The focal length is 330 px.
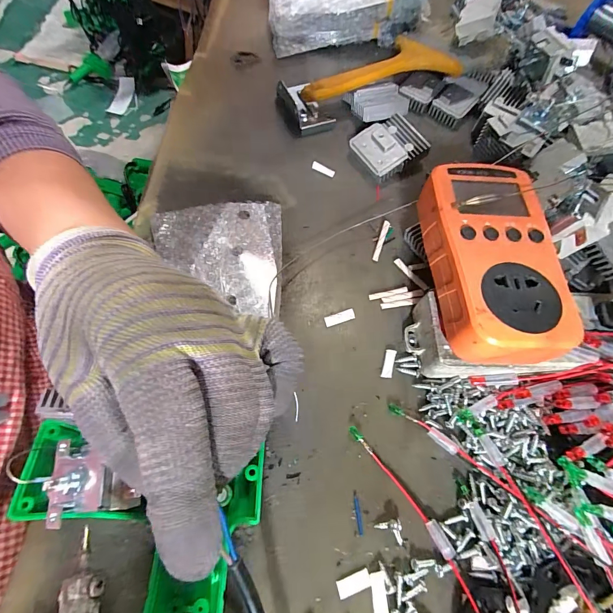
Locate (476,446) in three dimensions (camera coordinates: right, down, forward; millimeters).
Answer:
(105, 86, 206)

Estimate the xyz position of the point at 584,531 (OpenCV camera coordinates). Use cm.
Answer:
(14.6, 11.8, 17.5)

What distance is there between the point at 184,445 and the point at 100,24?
1.922 metres

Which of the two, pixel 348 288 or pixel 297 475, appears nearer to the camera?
pixel 297 475

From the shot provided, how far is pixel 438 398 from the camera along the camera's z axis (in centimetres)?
21.6

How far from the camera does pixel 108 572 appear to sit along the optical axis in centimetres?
17.1

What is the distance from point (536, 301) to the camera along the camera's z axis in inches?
6.98

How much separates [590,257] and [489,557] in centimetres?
19.1

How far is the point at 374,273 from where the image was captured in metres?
0.258

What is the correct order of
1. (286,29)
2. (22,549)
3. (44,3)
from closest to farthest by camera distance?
(22,549) < (286,29) < (44,3)

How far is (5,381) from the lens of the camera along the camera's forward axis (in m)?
0.180

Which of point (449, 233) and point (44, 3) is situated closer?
point (449, 233)

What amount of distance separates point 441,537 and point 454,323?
12.0 cm

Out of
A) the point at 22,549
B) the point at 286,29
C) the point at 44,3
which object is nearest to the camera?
the point at 22,549

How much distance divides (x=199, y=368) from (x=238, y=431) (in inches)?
1.00

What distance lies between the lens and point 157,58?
1.367 meters

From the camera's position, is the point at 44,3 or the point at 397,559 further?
the point at 44,3

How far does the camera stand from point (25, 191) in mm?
183

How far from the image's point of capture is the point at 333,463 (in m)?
0.201

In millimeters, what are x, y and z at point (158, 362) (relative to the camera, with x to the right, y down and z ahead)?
(-46, 18, 105)

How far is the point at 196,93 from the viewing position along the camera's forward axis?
32.6 centimetres

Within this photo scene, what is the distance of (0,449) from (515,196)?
0.320m

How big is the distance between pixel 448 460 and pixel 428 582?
64 mm
